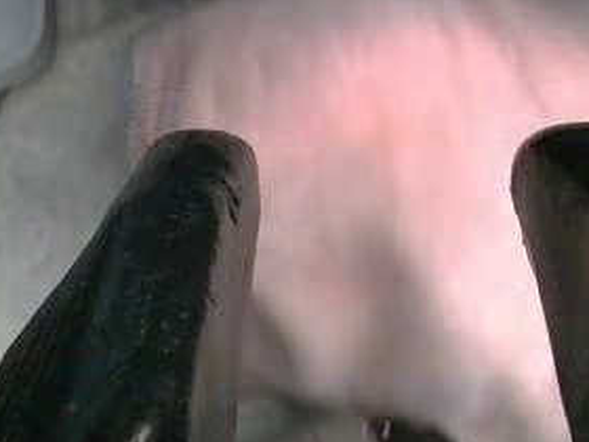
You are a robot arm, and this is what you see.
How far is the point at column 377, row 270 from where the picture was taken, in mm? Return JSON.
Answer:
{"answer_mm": 204}
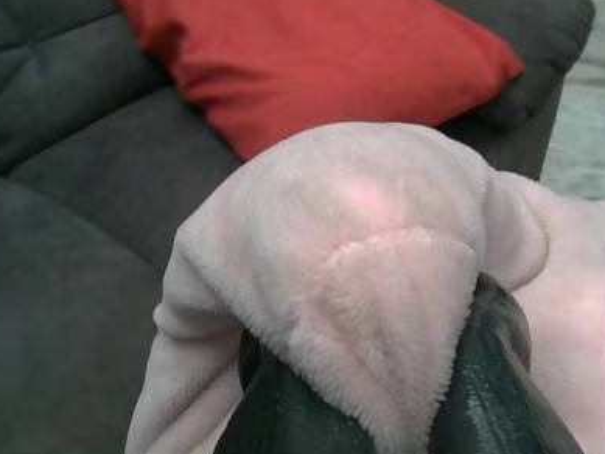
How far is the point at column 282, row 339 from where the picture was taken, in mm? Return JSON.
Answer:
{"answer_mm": 63}
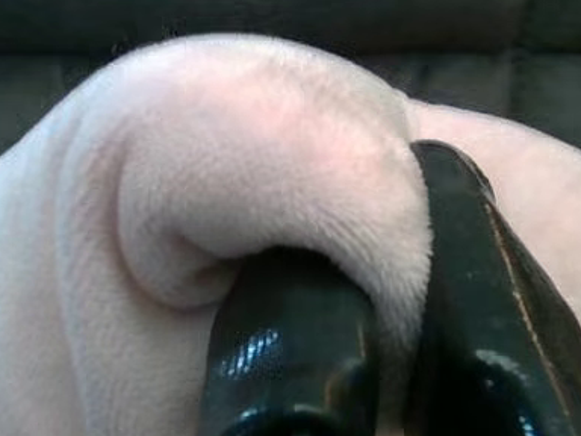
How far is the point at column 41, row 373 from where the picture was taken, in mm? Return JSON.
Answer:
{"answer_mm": 78}
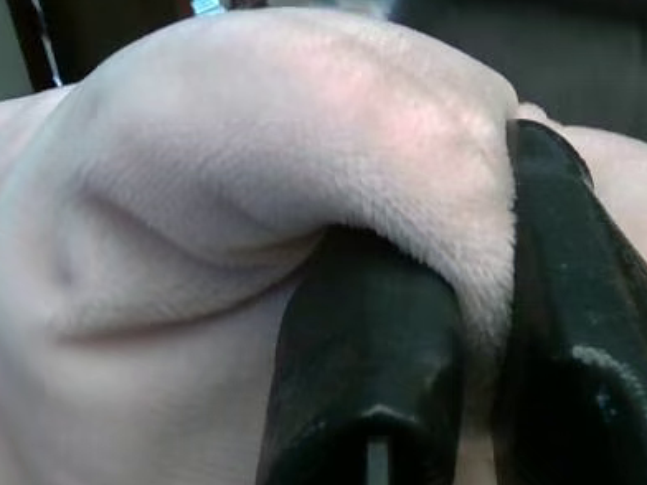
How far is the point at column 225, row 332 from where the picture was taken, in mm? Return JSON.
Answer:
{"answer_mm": 79}
